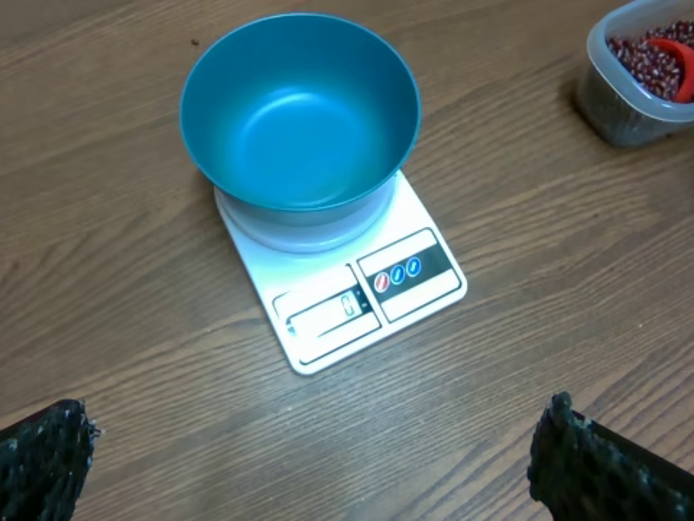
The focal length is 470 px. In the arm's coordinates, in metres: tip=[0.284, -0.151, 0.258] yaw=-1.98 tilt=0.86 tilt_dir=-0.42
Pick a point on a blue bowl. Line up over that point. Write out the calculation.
Blue bowl: at (300, 102)
Going straight down, the gripper lands at: (310, 451)
Error right in the picture ≈ -0.013 m
Error up in the picture ≈ 0.273 m
Picture right, in the arm's axes = (cos(yaw), sin(yaw)) = (cos(-1.98), sin(-1.98)) = (-0.398, -0.917)
Picture up, in the arm's axes = (-sin(yaw), cos(yaw)) = (0.917, -0.398)
Move = error right × picture right + error up × picture up = -0.013 × (-0.398, -0.917) + 0.273 × (0.917, -0.398) = (0.256, -0.097) m
Target = tip + move = (0.284, -0.151) + (0.256, -0.097) = (0.540, -0.248) m
Distance to move = √(0.256² + (-0.097)²) = 0.274 m
Lined up already (within 0.02 m)? 0.274 ≥ 0.02, so no
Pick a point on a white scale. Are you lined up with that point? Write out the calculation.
White scale: at (357, 274)
Going straight down, the gripper lands at: (310, 451)
Error right in the picture ≈ 0.035 m
Error up in the picture ≈ 0.128 m
Picture right, in the arm's axes = (cos(yaw), sin(yaw)) = (cos(-1.98), sin(-1.98)) = (-0.398, -0.917)
Picture up, in the arm's axes = (-sin(yaw), cos(yaw)) = (0.917, -0.398)
Move = error right × picture right + error up × picture up = 0.035 × (-0.398, -0.917) + 0.128 × (0.917, -0.398) = (0.103, -0.083) m
Target = tip + move = (0.284, -0.151) + (0.103, -0.083) = (0.387, -0.234) m
Distance to move = √(0.103² + (-0.083)²) = 0.132 m
Lined up (within 0.02 m)? 0.132 ≥ 0.02, so no
